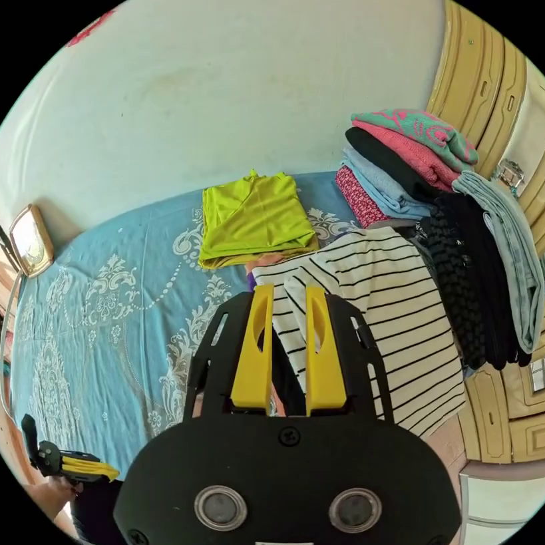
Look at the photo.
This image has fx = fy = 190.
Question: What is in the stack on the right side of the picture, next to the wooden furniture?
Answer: folded clothes and fabrics

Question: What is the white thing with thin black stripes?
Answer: It is a striped piece of clothing or fabric.

Question: Depth reading at the folded lime-green garment at (254, 218)? Round it.
Answer: 70 cm

Question: Say which is nearer to the lens: point (249, 225) or point (253, 154).
Answer: point (249, 225)

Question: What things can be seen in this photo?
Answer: bed, patterned bedspread, clothes, grippers, wall, wooden furniture

Question: distance camera point (162, 189)
Round it.
Answer: 93 cm

Question: Does point (253, 174) lie farther from the camera than point (181, 384)? Return a boolean.
Answer: true

